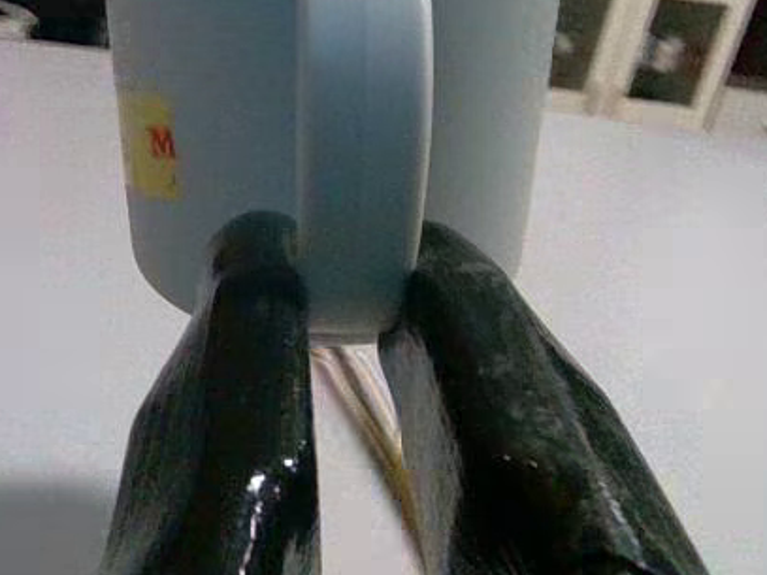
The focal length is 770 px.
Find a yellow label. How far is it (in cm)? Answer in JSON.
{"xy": [149, 140], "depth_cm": 12.8}
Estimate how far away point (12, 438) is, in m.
0.232
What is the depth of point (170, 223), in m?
0.130
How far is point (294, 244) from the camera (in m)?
0.089
